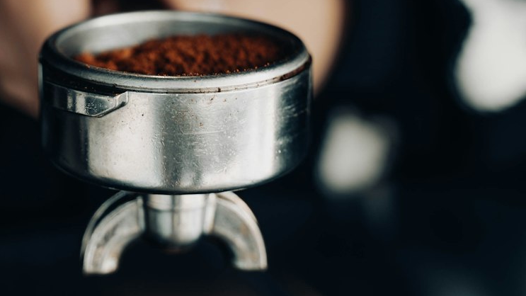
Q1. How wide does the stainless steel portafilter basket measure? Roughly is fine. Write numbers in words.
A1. Three inches.

